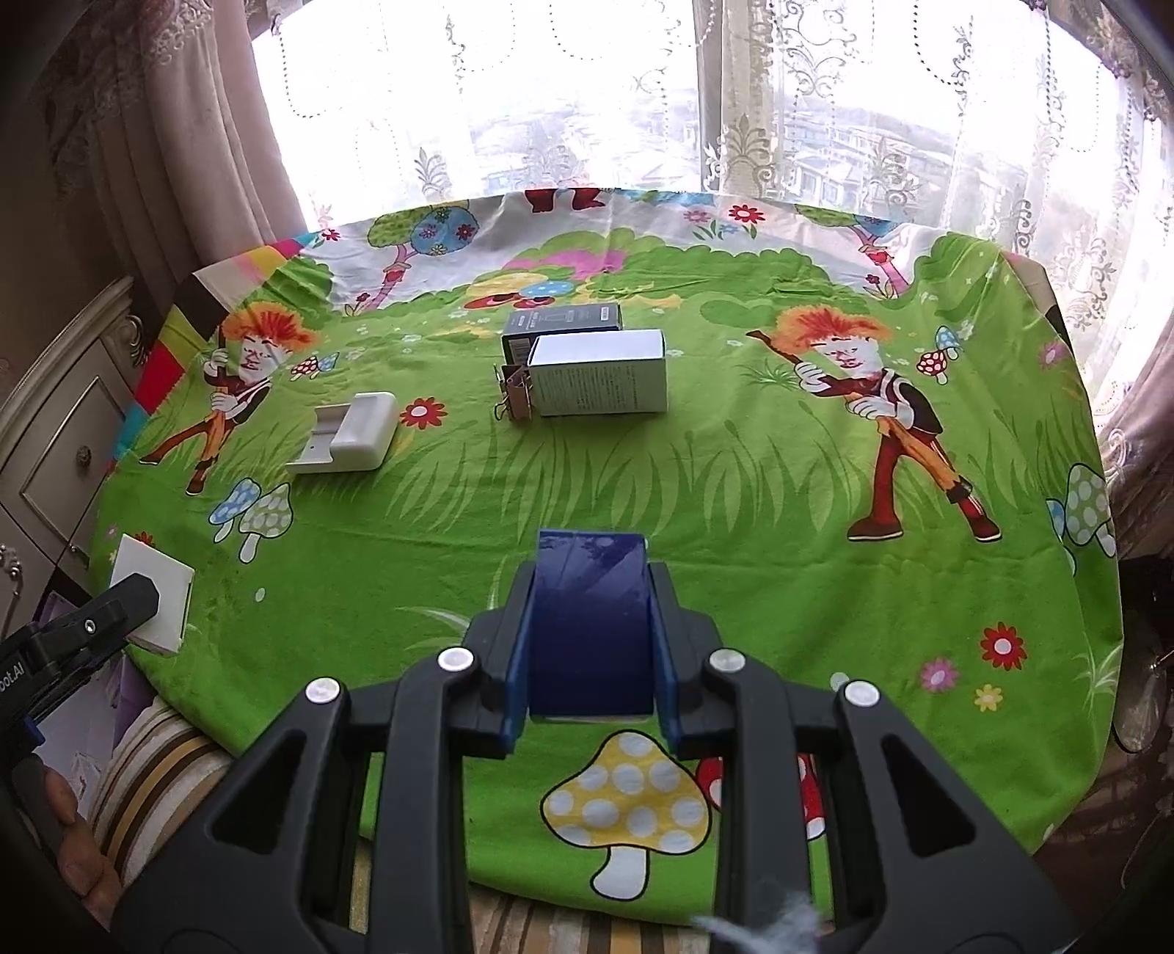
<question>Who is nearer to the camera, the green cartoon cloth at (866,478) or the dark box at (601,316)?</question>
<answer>green cartoon cloth</answer>
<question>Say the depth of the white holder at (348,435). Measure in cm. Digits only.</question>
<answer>26.5</answer>
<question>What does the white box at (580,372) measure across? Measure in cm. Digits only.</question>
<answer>5.3</answer>
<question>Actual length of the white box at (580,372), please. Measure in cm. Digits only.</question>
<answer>8.2</answer>
